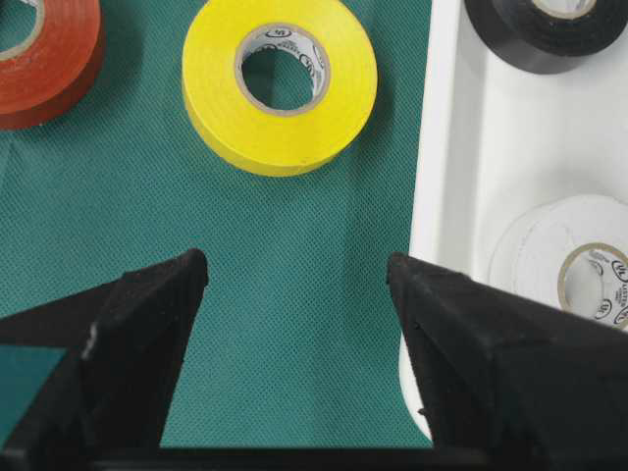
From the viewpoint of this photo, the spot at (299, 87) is 10.3 in away.
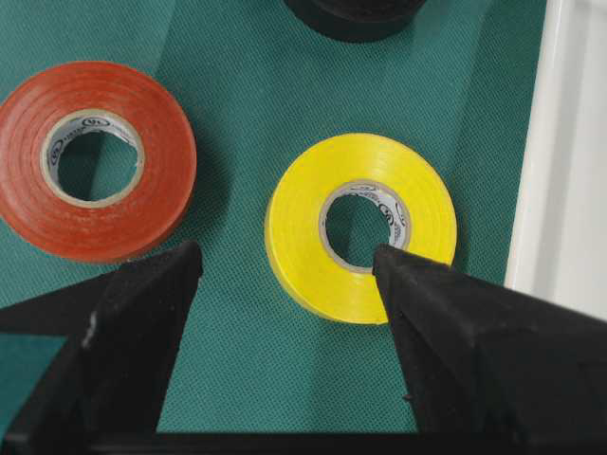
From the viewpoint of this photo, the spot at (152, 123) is 9.0 in away.
